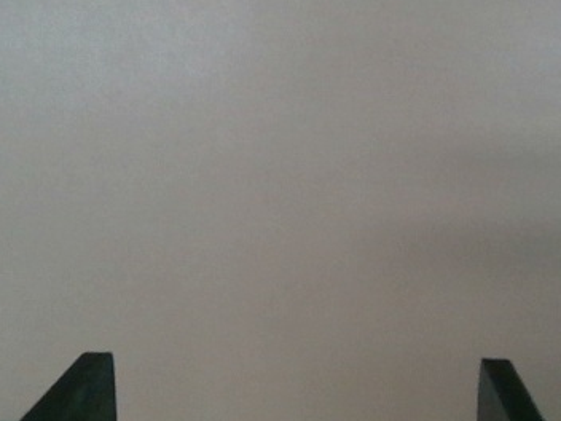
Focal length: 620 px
Where along the depth axis is the spot at pixel (426, 16), counting from the camera? Answer in a sentence. The spot at pixel (426, 16) appears at a camera distance of 58.0 centimetres.
Give me the depth of the spot at pixel (416, 232). Answer in a sentence. The spot at pixel (416, 232) appears at a camera distance of 62.1 centimetres.
distance camera the spot at pixel (419, 188)
Answer in a sentence. The spot at pixel (419, 188) has a depth from the camera of 61.2 centimetres.
the spot at pixel (96, 48) further than 30 centimetres from cam
Write 1 for yes and 0 for no. 1
